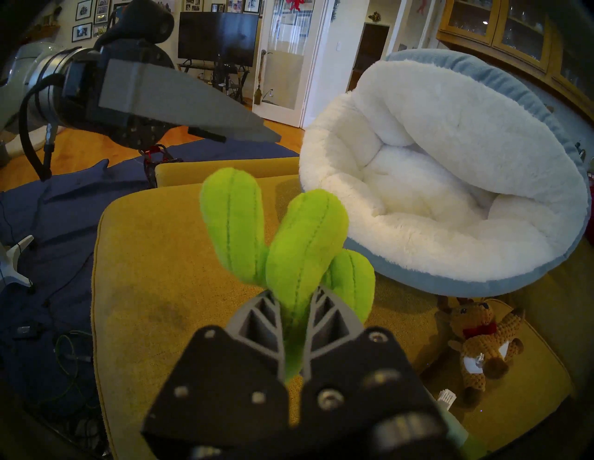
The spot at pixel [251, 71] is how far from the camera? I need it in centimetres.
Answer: 359.5 centimetres.
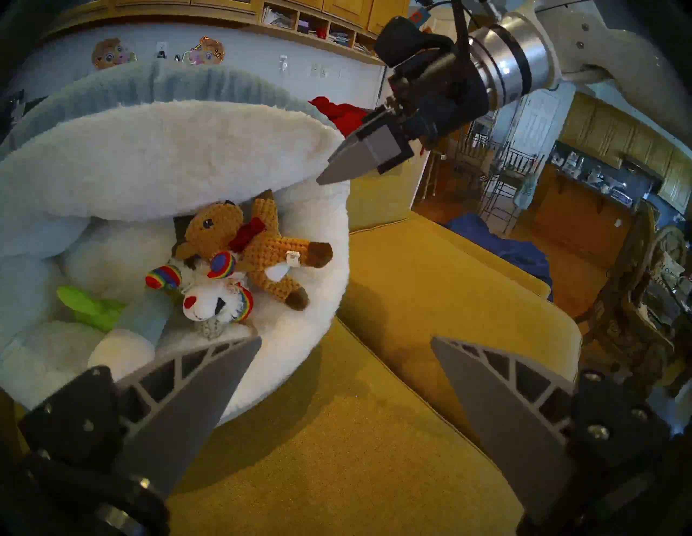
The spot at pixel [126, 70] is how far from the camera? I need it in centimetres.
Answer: 16.3 centimetres.
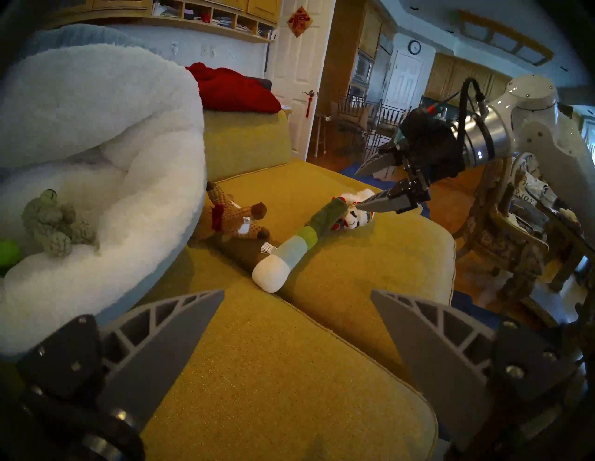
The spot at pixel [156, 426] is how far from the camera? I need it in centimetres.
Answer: 17.4 centimetres.
